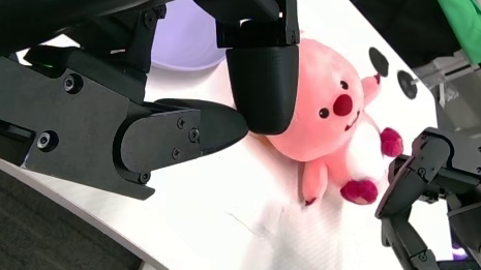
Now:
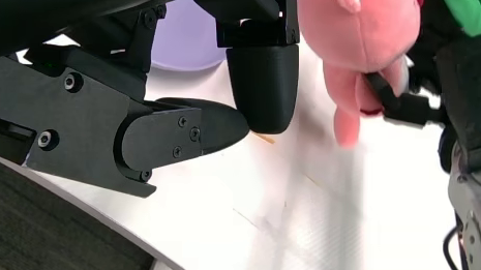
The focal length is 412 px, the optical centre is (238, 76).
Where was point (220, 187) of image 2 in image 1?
[217, 191]
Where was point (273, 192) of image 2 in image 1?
[271, 197]
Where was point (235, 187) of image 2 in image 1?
[232, 192]
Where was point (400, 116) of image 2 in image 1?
moved
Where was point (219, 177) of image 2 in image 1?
[216, 181]
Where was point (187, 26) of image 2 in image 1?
[186, 24]
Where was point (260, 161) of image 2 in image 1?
[257, 165]
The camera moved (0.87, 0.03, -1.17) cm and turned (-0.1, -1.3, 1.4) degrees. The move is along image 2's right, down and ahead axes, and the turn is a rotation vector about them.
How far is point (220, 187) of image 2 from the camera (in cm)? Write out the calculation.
Match in image 1: (217, 191)
Lens distortion: small
With the camera's turn undone = (217, 191) rotated by (0.1, 1.3, -1.4) degrees = (229, 190)
Disparity in x = 229 - 220 = 9 px, too small to triangulate
Depth by eye ≈ 37.6 cm
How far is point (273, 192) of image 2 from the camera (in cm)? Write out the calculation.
Match in image 1: (271, 197)
Lens distortion: small
With the camera's turn undone = (271, 197) rotated by (0.1, 1.3, -1.4) degrees = (283, 196)
Disparity in x = 283 - 273 = 10 px
Pixels from centre = 283 - 238 = 45 px
Depth = (focal length × move right - pixels from centre × move ahead) / disparity = (412 × 0.87 - 45 × (-1.17)) / 10 = (358.44 - (-52.65)) / 10 = 411.09 / 10 = 41.1 cm
